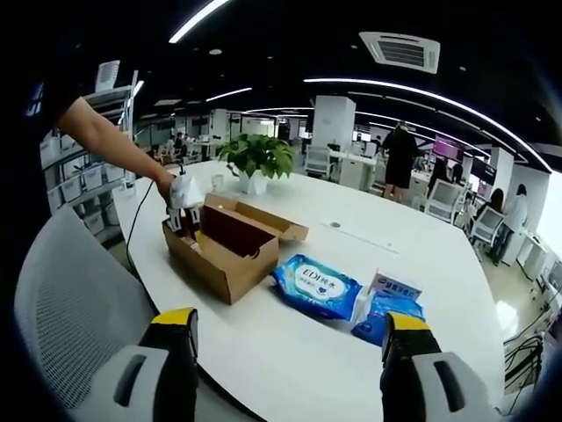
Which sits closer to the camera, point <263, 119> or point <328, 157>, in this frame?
That's point <328, 157>.
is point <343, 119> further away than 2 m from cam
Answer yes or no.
yes
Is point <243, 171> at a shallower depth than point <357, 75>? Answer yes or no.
yes
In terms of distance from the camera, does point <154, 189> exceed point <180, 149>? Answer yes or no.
no
